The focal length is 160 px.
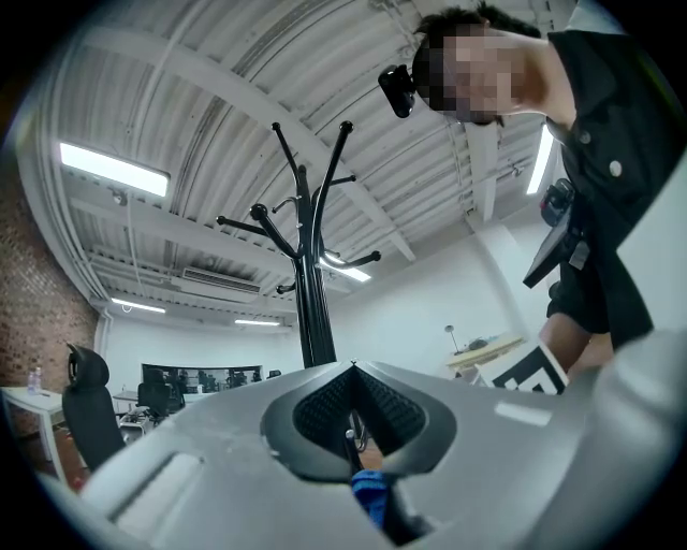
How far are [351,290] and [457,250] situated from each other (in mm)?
2585

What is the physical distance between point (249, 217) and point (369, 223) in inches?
69.55

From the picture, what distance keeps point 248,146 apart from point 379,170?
142.6cm

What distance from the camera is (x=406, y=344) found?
3.092 m

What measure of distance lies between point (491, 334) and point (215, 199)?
4482 mm

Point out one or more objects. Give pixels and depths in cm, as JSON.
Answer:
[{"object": "pole", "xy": [315, 322], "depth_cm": 21.7}]

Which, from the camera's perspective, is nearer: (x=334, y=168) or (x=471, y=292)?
(x=334, y=168)

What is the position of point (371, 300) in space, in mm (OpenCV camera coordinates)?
(495, 439, 3738)

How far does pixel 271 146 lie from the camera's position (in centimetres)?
119.0

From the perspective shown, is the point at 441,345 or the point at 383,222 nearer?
the point at 383,222

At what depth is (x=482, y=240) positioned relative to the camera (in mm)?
2421

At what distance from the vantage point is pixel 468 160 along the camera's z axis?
5.375 feet

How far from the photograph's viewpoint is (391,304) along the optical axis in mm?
3438

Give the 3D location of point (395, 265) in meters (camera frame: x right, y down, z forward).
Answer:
(0.999, -0.348, 3.526)

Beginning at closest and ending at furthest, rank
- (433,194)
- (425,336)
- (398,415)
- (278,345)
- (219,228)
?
(398,415) → (219,228) → (433,194) → (425,336) → (278,345)

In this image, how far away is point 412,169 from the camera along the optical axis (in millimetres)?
1730

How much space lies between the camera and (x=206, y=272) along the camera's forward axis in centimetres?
223.0

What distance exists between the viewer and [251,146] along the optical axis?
1.124 metres
